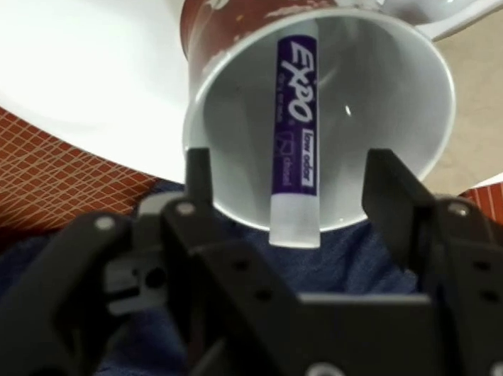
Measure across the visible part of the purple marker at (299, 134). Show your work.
Physical span ≈ 1.5 cm
Edges: (274, 134), (317, 134)
Span in pixels = 317 − 274 = 43 px
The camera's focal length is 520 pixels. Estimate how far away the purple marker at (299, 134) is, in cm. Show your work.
Distance from the camera = focal length × physical span ÷ span in pixels = 520 × 1.5 ÷ 43 = 18.1 cm
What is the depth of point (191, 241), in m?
0.109
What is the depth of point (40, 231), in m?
0.698
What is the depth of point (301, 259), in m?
0.663
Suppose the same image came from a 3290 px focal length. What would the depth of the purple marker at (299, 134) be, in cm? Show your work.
Distance from the camera = focal length × physical span ÷ span in pixels = 3290 × 1.5 ÷ 43 = 114.8 cm
